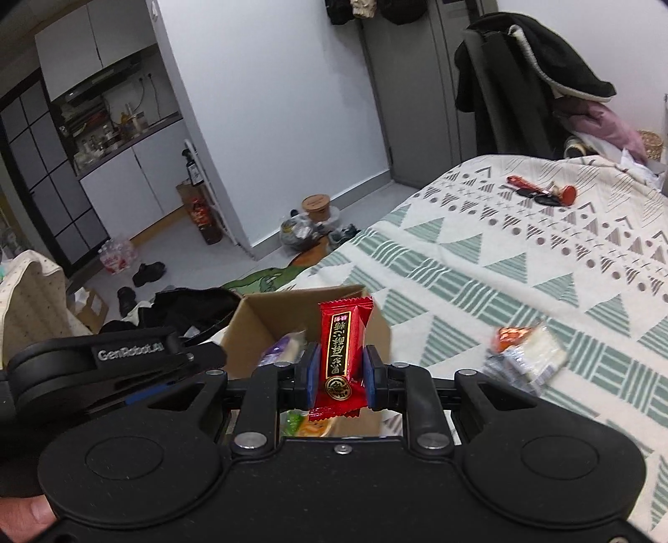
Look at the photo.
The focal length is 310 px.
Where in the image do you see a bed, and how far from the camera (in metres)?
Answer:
(501, 259), 0.41 meters
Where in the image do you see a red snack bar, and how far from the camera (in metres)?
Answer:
(343, 347), 0.13 meters
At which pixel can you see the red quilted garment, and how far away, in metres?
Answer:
not found
